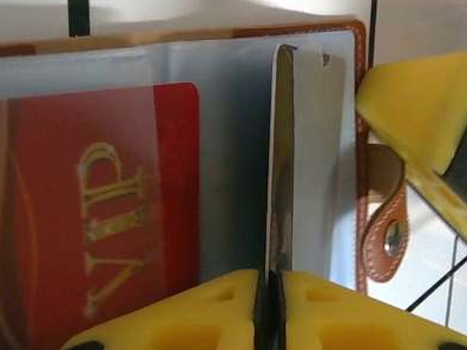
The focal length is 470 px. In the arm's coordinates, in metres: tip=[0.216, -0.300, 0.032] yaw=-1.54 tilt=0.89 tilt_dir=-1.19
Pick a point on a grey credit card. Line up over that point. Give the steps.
Grey credit card: pixel (278, 156)
Going straight down, the gripper lands at: (212, 263)
Error right in the picture ~ 0.010 m
Error up in the picture ~ 0.025 m
Picture right, in the arm's axes = (cos(yaw), sin(yaw)) = (cos(-1.54), sin(-1.54)) = (0.031, -1.000)
Picture up, in the arm's axes = (-sin(yaw), cos(yaw)) = (1.000, 0.031)
Move = error right * picture right + error up * picture up = 0.010 * (0.031, -1.000) + 0.025 * (1.000, 0.031) = (0.025, -0.009) m
Target = tip + move = (0.216, -0.300) + (0.025, -0.009) = (0.241, -0.309) m
Length of the move = sqrt(0.025**2 + (-0.009)**2) = 0.027 m
Lined up to begin with (within 0.02 m)? 0.027 >= 0.02, so no
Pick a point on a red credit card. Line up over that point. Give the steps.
Red credit card: pixel (67, 191)
Going straight down, the gripper lands at: (212, 263)
Error right in the picture ~ -0.031 m
Error up in the picture ~ 0.026 m
Picture right, in the arm's axes = (cos(yaw), sin(yaw)) = (cos(-1.54), sin(-1.54)) = (0.031, -1.000)
Picture up, in the arm's axes = (-sin(yaw), cos(yaw)) = (1.000, 0.031)
Move = error right * picture right + error up * picture up = -0.031 * (0.031, -1.000) + 0.026 * (1.000, 0.031) = (0.025, 0.032) m
Target = tip + move = (0.216, -0.300) + (0.025, 0.032) = (0.241, -0.268) m
Length of the move = sqrt(0.025**2 + 0.032**2) = 0.041 m
Lined up to begin with (within 0.02 m)? 0.041 >= 0.02, so no
